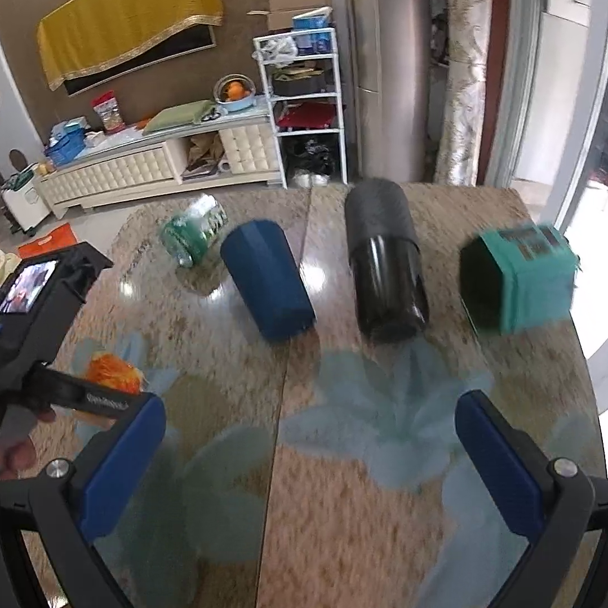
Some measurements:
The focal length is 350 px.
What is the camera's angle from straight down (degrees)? 37
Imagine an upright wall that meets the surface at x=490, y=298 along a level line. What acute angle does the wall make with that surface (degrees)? 1
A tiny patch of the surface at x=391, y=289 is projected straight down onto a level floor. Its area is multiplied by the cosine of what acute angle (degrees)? 14
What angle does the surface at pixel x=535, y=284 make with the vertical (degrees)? 32
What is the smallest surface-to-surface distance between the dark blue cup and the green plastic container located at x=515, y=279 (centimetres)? 14.9
